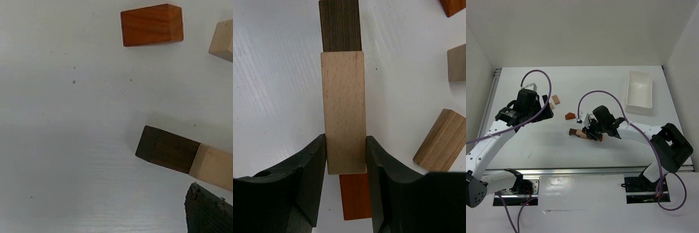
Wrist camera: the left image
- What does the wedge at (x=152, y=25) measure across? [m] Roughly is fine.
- 0.03 m
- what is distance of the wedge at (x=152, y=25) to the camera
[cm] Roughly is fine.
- 31 cm
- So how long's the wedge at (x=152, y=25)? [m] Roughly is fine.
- 0.05 m
